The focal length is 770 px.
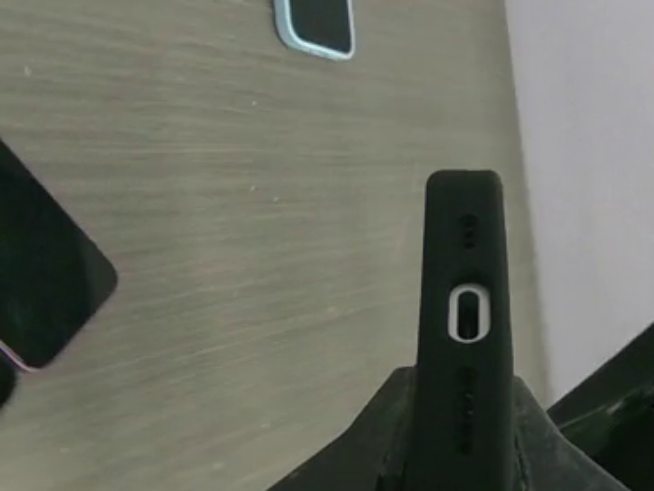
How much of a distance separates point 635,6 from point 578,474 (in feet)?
2.729

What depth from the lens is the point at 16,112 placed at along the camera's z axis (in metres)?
0.403

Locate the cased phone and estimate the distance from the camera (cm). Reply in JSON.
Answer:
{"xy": [466, 324], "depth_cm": 10.6}

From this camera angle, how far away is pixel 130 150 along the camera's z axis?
0.449 metres

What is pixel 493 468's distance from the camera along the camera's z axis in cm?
8.6

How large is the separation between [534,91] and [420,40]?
0.744 feet

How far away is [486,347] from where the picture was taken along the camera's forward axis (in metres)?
0.098

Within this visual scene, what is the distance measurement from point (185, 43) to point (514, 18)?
517 millimetres

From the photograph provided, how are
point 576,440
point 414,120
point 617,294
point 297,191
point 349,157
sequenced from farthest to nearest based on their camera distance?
point 617,294
point 414,120
point 349,157
point 297,191
point 576,440

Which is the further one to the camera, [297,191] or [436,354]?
[297,191]

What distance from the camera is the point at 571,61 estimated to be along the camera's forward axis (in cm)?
85.0

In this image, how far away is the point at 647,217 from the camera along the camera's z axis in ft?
2.651

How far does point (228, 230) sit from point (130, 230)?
0.072m

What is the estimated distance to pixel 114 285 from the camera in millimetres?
420

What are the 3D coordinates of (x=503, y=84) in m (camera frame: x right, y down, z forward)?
(0.199, -0.181, 0.849)

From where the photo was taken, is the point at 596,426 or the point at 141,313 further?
the point at 141,313

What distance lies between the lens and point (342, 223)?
59.0 centimetres

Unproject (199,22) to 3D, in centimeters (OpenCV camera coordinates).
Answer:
(-7.5, -13.7, 50.1)
